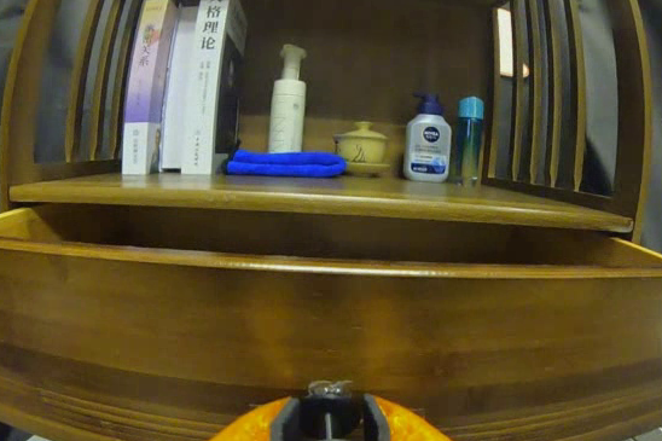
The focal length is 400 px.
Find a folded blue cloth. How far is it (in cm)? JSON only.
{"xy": [285, 164], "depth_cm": 43.2}
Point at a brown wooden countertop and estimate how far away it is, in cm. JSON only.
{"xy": [332, 198], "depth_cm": 26.6}
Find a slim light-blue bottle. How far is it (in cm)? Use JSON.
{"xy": [469, 139], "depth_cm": 50.9}
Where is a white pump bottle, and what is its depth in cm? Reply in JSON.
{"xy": [286, 99], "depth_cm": 46.3}
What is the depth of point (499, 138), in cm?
55.2
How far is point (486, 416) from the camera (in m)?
0.162
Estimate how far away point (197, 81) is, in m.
0.379
